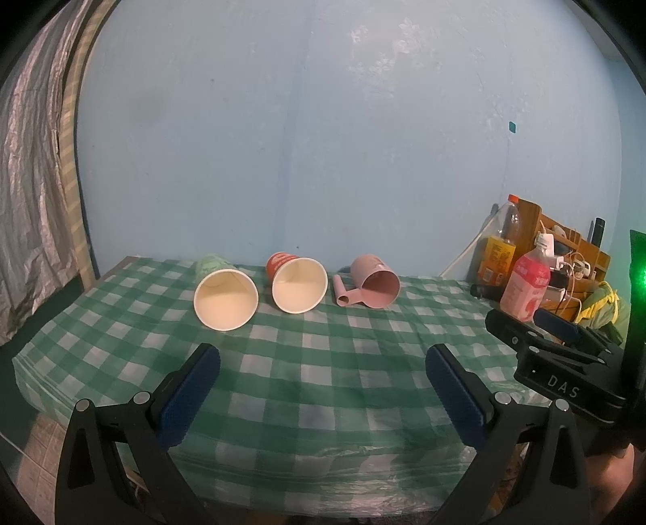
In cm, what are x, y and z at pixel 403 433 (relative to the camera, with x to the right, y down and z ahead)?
(8.3, 16.2, 20.2)

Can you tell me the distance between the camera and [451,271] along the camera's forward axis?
23.76 inches

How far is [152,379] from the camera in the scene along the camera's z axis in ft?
0.68

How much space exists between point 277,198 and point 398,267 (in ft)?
1.05

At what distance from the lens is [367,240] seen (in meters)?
0.54

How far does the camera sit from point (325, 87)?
387mm

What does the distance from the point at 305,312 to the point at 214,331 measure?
0.15 metres

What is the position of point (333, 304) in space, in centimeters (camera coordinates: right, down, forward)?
(2.1, 5.6, 42.3)

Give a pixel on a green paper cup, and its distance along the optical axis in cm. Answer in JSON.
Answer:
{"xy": [224, 294], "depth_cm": 34.4}

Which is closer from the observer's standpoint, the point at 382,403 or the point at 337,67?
the point at 382,403

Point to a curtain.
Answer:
(28, 201)

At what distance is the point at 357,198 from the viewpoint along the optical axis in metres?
0.50

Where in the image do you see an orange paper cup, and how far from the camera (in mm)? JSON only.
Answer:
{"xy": [297, 288], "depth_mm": 407}

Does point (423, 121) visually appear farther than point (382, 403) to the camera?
Yes

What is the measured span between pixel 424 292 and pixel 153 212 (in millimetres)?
624

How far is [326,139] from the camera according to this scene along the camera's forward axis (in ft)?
1.43

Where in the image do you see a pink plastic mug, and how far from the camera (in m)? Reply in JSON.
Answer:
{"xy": [373, 286], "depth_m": 0.466}

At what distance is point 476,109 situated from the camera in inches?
16.70

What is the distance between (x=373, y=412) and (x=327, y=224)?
14.90 inches

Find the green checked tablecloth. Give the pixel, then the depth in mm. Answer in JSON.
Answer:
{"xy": [323, 363], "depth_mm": 289}

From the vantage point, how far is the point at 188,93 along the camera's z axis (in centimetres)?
35.0

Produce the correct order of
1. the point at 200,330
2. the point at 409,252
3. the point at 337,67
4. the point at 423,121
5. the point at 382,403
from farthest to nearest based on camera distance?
the point at 409,252
the point at 423,121
the point at 337,67
the point at 200,330
the point at 382,403
